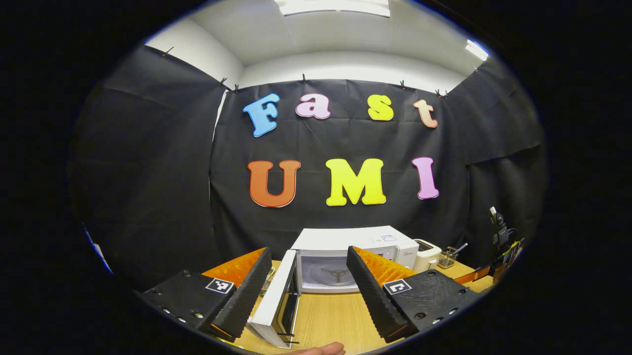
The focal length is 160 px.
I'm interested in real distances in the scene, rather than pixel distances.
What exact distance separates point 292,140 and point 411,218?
2.817 feet

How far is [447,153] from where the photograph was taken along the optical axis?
75.3 cm

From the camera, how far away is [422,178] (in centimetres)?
76.7

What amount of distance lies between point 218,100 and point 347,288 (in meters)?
1.372

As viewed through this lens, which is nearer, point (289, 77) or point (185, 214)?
point (185, 214)

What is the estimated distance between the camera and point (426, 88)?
874mm

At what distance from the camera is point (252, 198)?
0.815 metres

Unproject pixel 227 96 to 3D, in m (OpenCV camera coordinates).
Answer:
(-0.655, -0.710, 0.902)

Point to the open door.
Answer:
[278, 311]

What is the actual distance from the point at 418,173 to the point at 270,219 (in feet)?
2.922

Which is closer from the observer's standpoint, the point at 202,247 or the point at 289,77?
the point at 202,247

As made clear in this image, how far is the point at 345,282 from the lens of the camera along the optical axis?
0.463 m

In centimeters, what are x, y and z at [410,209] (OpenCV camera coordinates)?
(54.3, 19.7, 75.5)

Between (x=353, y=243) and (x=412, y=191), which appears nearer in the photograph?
(x=353, y=243)

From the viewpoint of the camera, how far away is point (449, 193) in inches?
28.38

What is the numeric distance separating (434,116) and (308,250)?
4.090ft

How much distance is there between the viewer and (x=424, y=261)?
0.382 m

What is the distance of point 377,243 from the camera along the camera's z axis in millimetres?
428
